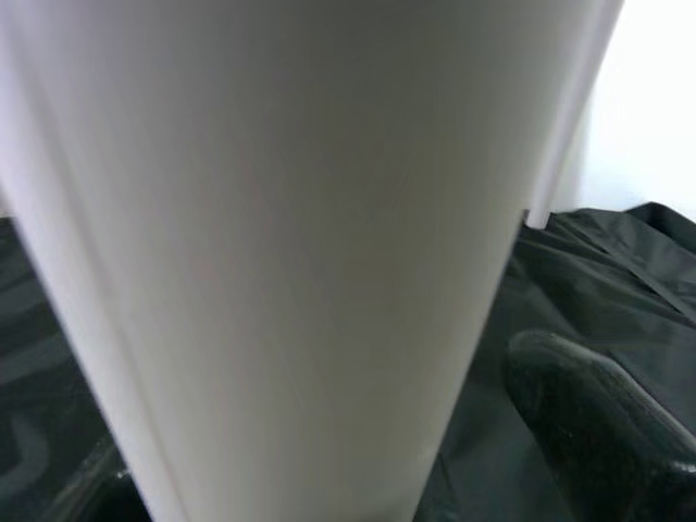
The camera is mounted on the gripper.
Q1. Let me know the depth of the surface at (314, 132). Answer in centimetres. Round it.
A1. Roughly 6 centimetres.

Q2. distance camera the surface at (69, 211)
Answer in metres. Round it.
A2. 0.08 metres, roughly.

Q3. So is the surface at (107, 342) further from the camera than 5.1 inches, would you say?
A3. No.

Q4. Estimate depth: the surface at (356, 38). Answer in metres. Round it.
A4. Its depth is about 0.06 metres.

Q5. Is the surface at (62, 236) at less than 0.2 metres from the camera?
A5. Yes.

